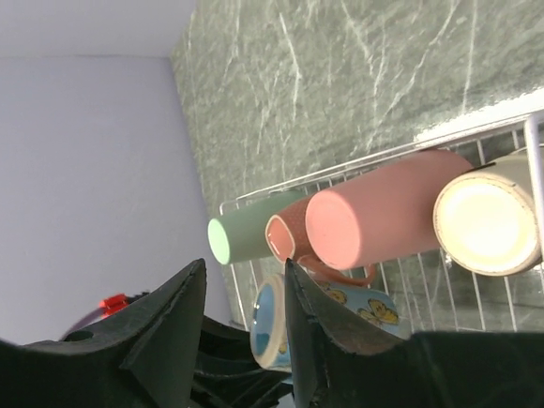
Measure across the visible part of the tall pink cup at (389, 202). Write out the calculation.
Real size ~ 6.9 cm
Endpoints: (376, 168), (410, 253)
Size in pixels = sqrt((410 - 376)**2 + (253 - 168)**2) = 92 px
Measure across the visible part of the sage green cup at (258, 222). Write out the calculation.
Real size ~ 6.9 cm
Endpoints: (251, 204), (271, 254)
Size in pixels = sqrt((271 - 251)**2 + (254 - 204)**2) = 54 px
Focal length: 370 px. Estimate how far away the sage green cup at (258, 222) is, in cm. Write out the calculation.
Depth = focal length * real size / size in pixels = 370 * 6.9 / 54 = 47.3 cm
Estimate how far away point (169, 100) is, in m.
0.944
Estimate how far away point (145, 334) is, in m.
0.078
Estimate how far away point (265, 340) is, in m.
0.315
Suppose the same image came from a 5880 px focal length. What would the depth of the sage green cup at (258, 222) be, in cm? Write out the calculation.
Depth = focal length * real size / size in pixels = 5880 * 6.9 / 54 = 751.3 cm
